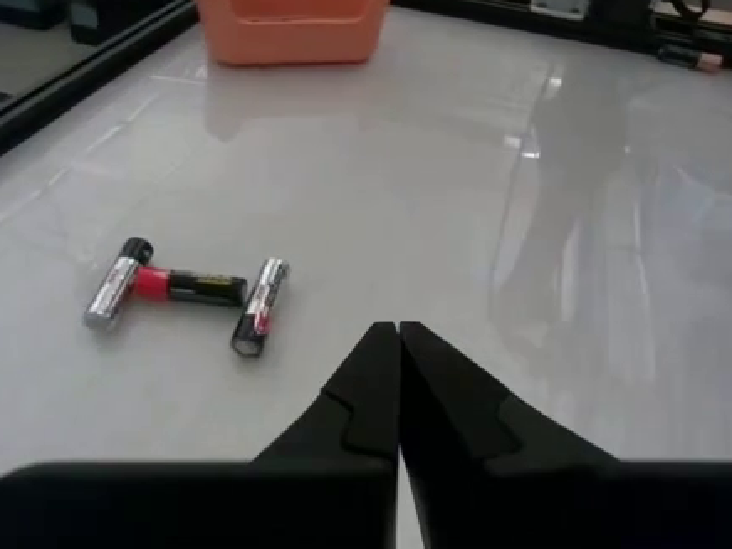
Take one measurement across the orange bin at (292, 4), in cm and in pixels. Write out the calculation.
Actual size ≈ 14.0 cm
Edge pixels: (198, 7), (386, 7)
Size in pixels = 386 - 198 = 188 px
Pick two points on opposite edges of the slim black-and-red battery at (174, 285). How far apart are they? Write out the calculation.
Actual size ≈ 4.9 cm
Edge pixels: (135, 281), (243, 293)
Size in pixels = √((243 - 135)² + (293 - 281)²) = 109 px
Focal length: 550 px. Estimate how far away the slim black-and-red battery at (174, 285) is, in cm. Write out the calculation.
Distance = focal length · actual size / size in pixels = 550 · 4.9 / 109 = 24.7 cm
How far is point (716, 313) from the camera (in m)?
0.269
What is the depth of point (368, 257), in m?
0.281
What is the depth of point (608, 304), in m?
0.268
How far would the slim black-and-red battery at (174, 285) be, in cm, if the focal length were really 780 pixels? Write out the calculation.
Distance = focal length · actual size / size in pixels = 780 · 4.9 / 109 = 35.1 cm
